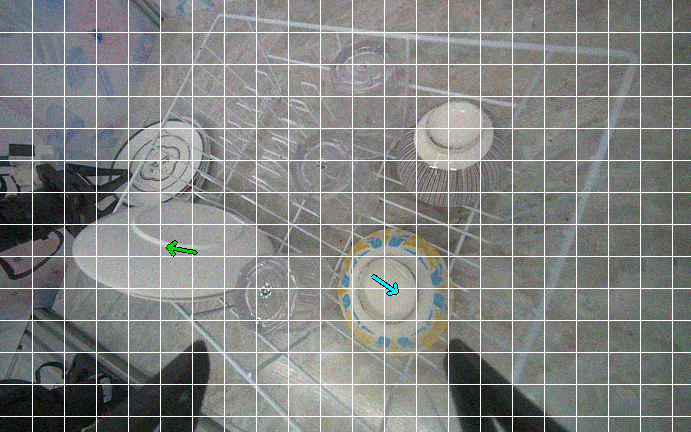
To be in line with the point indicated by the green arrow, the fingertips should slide 15.1 cm left.
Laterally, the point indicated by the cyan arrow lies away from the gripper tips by 6.2 cm right.
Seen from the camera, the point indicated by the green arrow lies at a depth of 23.7 cm.
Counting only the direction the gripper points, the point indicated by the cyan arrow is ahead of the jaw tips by 9.8 cm.
